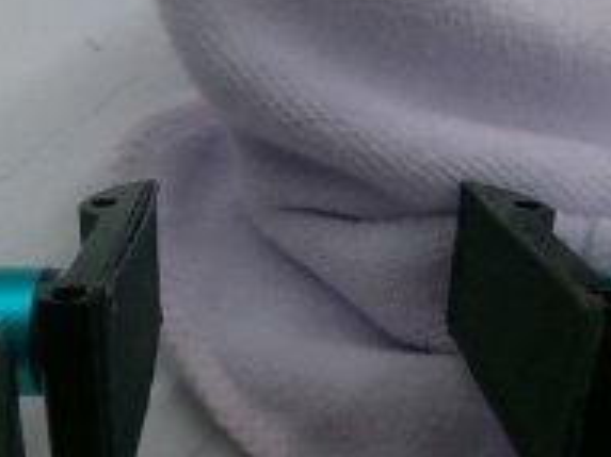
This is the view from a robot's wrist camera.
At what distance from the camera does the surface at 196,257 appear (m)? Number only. 0.105
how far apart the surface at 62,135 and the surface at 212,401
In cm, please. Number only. 5.9
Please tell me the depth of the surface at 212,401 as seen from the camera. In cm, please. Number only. 10.4
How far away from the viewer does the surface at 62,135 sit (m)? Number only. 0.128
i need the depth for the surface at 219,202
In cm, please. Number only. 11.3
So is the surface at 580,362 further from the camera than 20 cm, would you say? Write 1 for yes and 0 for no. 0
